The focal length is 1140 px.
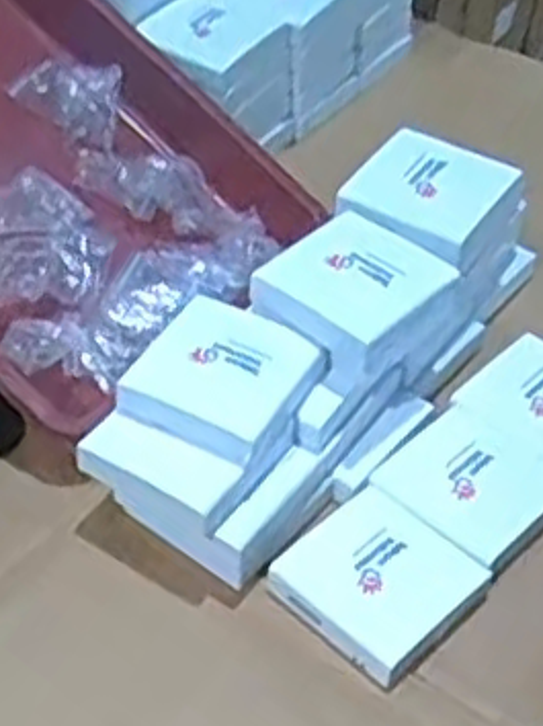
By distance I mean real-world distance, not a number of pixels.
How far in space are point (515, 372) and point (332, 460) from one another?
13.7 cm

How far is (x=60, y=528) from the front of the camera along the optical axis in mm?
628

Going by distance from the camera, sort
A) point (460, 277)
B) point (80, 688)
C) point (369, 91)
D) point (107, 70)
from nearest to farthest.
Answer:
point (80, 688) → point (460, 277) → point (107, 70) → point (369, 91)

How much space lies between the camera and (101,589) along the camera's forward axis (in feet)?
2.010

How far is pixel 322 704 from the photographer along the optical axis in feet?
1.879

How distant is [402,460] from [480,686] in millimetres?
137

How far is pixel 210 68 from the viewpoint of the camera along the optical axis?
31.20 inches

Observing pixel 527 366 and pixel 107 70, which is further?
pixel 107 70

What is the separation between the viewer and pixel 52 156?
0.770 m

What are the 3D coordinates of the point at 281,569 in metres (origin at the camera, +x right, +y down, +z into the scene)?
(0.005, 0.109, 0.602)

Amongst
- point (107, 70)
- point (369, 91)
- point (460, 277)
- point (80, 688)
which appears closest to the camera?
point (80, 688)

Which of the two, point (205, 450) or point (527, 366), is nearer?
point (205, 450)

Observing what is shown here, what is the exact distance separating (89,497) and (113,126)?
0.963 ft

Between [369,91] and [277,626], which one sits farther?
[369,91]

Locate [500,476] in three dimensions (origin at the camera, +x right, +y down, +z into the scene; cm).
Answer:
(13.0, 6.5, 65.7)

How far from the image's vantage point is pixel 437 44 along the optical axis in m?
1.002

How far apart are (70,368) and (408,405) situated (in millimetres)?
209

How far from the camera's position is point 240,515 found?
59.2 cm

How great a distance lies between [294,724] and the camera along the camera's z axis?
1.863ft

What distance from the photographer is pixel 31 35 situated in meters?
0.808

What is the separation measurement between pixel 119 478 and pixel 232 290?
0.186 meters

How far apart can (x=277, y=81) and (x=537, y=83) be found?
0.892ft

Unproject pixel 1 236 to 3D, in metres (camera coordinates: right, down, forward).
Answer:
(-0.172, -0.080, 0.718)
